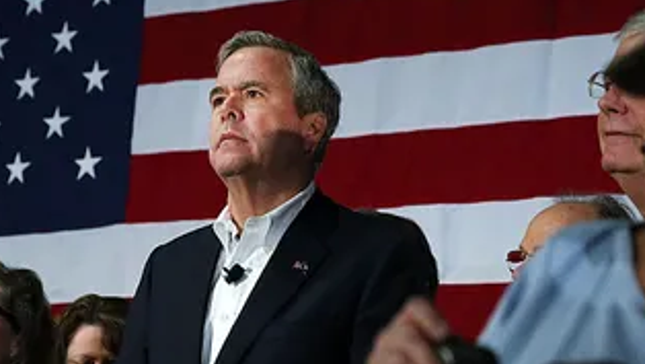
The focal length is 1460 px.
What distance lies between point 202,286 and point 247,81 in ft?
1.51

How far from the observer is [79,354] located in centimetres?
360

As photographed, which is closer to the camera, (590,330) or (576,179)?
(590,330)

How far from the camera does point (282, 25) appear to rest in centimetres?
435

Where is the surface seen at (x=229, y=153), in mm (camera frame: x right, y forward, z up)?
(-180, 2807, 55)

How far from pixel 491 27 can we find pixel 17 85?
1696 millimetres

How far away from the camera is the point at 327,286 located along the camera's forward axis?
255 centimetres

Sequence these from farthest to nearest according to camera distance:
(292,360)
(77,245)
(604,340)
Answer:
1. (77,245)
2. (292,360)
3. (604,340)

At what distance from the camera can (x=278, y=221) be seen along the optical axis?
2.74m

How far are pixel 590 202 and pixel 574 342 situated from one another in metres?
2.08

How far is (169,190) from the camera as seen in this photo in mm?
4415

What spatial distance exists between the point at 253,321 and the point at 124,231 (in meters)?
2.01

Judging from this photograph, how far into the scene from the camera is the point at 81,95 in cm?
468

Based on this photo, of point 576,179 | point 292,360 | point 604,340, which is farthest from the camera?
point 576,179

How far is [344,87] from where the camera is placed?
4.15 metres

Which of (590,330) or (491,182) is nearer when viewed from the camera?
(590,330)

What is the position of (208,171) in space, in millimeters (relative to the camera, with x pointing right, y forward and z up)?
(-342, 4365, 31)

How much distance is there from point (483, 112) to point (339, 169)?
44 centimetres

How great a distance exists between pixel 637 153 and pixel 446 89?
1552mm

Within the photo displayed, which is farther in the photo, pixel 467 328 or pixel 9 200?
pixel 9 200

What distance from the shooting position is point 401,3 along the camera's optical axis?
4.15 meters

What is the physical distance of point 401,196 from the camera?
157 inches

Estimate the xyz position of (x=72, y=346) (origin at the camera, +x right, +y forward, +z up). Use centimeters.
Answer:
(-63, 362, -41)
